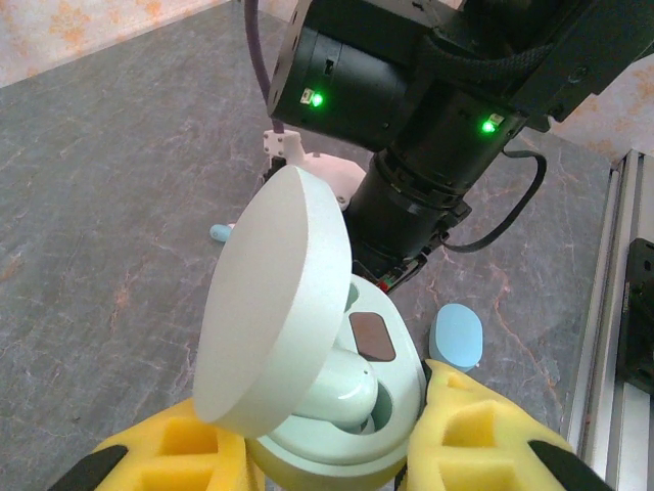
Compared with the charging case at (353, 409), is the point at (176, 255) farther from the camera? True or false?
True

Can you tell me whether the point at (419, 75) or the point at (228, 256) is closer to the camera?
point at (228, 256)

Estimate the distance from the camera to the point at (161, 28). (Unit: centimetres) Leave out the unit.
64.2

distance from the point at (581, 226) to the charging case at (353, 409)? (Unit: centimetres) Leave out the unit.
51.2

Which object lies further away from the lens, the point at (204, 408) or the point at (581, 226)?
point at (581, 226)

Distance of the point at (236, 177) from the lens? (Unit: centimetres) Leave out the unit.
44.7

